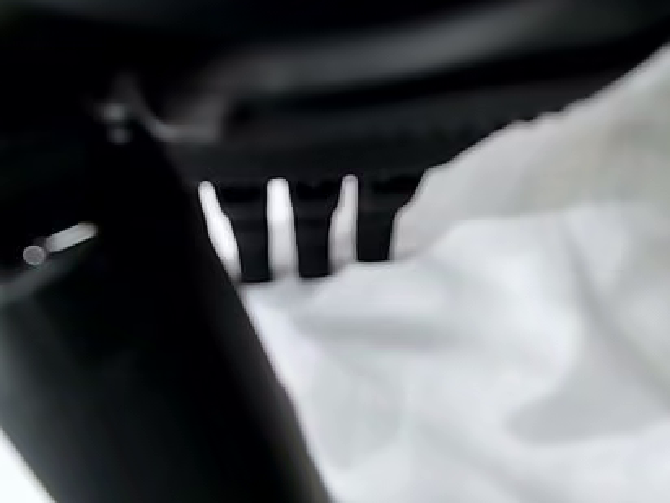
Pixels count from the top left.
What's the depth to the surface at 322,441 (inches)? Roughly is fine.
8
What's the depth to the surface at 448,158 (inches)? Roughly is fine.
3
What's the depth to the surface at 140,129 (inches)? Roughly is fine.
2
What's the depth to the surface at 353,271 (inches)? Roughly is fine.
9
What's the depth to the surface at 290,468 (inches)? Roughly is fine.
3
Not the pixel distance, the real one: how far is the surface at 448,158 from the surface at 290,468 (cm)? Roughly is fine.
5
